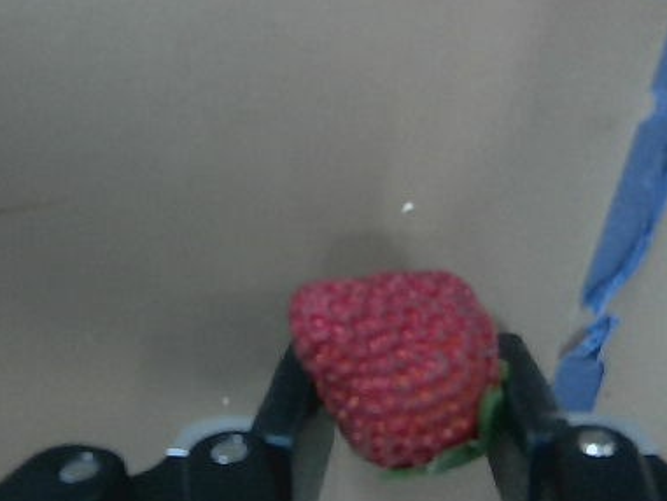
Q: What depth would a depth sensor at the camera report for the spot at [611, 42]?
A: 131 mm
Q: What's the depth to the spot at [135, 223]?
A: 138 mm
Q: What distance separates the spot at [310, 230] from the camera?
A: 141 mm
Q: Is the gap between the camera and the spot at [617, 426] smaller than 50 mm?
A: no
